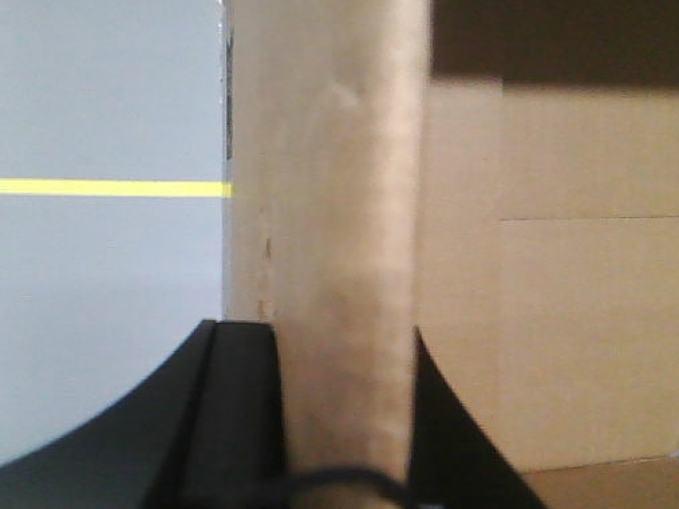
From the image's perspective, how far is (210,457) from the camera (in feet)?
0.247

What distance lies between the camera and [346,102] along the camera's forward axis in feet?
0.251

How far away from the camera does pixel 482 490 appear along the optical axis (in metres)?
0.072

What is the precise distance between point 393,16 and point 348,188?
19 mm

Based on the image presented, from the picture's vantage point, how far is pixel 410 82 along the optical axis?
0.232 feet

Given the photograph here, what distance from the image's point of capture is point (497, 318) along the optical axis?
33.9 centimetres

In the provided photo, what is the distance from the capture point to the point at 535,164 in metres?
0.343

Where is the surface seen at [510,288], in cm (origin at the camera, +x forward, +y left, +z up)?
(34.1, -8.5, -1.7)

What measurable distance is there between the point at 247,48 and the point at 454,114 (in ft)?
0.576

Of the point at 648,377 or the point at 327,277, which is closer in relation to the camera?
the point at 327,277

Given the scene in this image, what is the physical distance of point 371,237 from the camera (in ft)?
0.234

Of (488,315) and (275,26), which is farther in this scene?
(488,315)

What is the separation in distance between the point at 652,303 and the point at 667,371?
3.8 centimetres

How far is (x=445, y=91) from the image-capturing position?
1.055 feet

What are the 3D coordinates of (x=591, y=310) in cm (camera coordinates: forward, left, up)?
(35.8, -13.0, -2.8)

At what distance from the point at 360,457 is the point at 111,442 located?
0.026 metres

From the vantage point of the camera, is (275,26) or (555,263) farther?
(555,263)

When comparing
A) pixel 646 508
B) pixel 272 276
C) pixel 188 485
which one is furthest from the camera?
pixel 646 508

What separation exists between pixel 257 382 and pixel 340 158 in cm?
3.4

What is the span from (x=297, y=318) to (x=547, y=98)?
0.289m

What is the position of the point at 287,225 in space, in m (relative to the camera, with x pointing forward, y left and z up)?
(0.104, 0.008, 0.005)

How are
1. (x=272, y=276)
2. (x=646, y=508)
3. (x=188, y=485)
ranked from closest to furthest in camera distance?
(x=188, y=485) → (x=272, y=276) → (x=646, y=508)

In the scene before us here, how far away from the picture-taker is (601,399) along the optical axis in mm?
364
